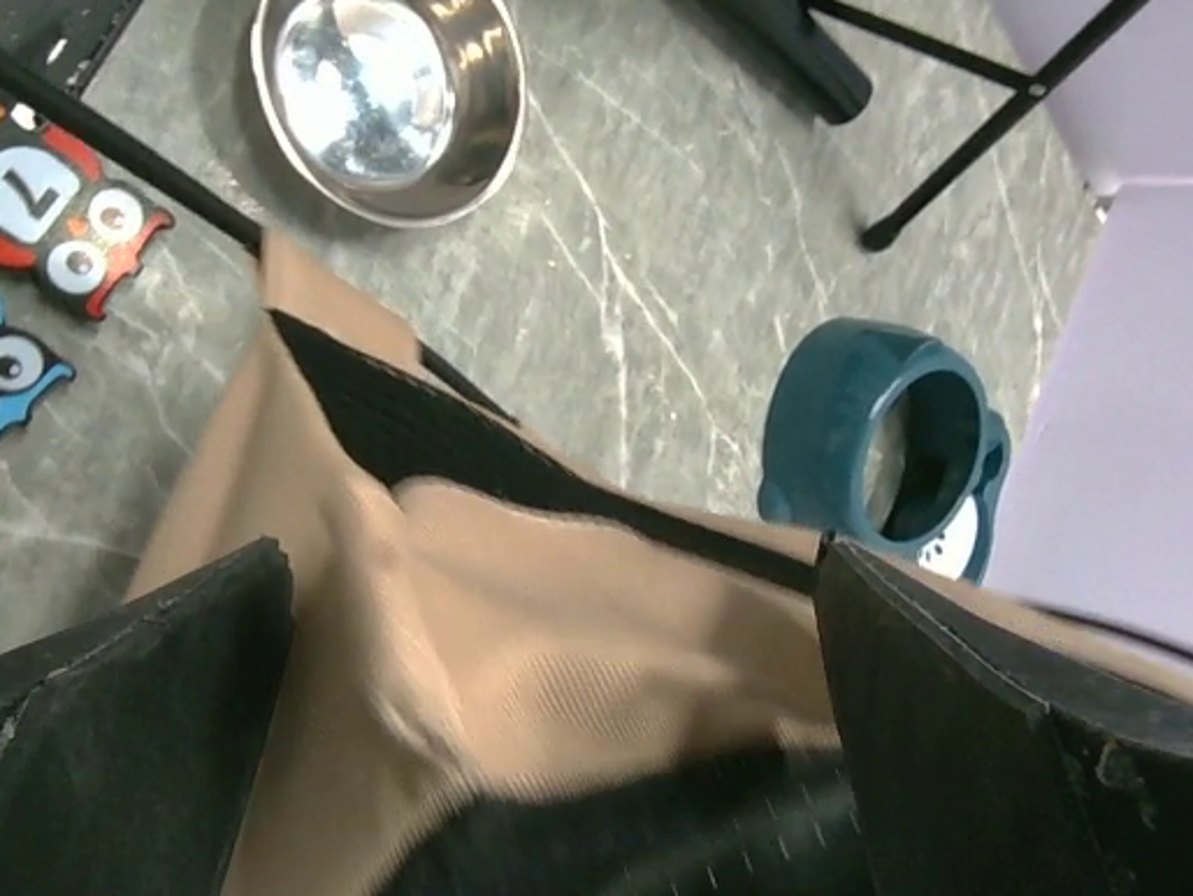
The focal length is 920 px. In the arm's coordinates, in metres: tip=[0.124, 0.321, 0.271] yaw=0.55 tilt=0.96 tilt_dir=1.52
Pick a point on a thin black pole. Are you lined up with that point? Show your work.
Thin black pole: at (1068, 52)
Spot straight below the gripper: (153, 425)
Gap right in the image ~ 0.396 m
Gap up in the image ~ 0.174 m
Image right, in the arm's axes = (cos(yaw), sin(yaw)) = (cos(0.55), sin(0.55)) = (0.853, 0.523)
Image up, in the arm's axes = (-sin(yaw), cos(yaw)) = (-0.523, 0.853)
Move = gap right * image right + gap up * image up = 0.396 * (0.853, 0.523) + 0.174 * (-0.523, 0.853) = (0.247, 0.356) m
Target = tip + move = (0.124, 0.321) + (0.247, 0.356) = (0.371, 0.677) m
Length of the move = sqrt(0.247**2 + 0.356**2) = 0.433 m
Lined up (within 0.02 m)? 0.433 >= 0.02, so no
